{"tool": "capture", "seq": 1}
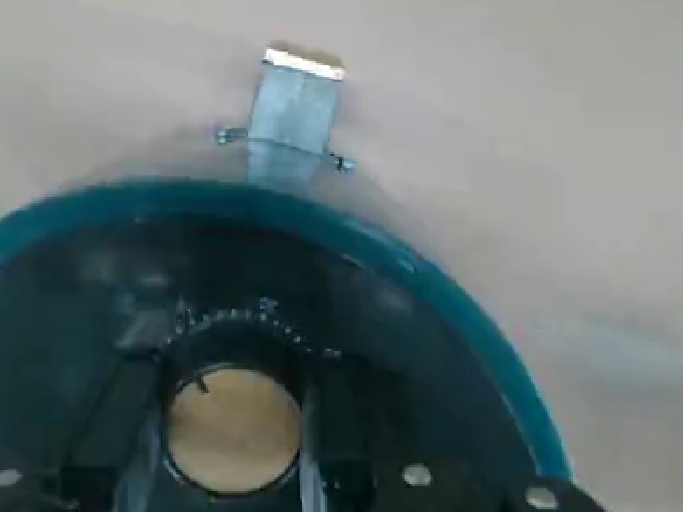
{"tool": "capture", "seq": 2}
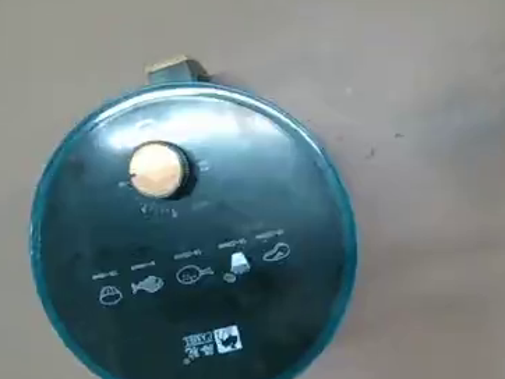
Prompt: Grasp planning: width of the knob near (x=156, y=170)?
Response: Maybe 3.3 cm.

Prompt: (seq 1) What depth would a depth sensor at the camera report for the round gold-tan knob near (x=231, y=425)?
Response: I'd estimate 15.1 cm.

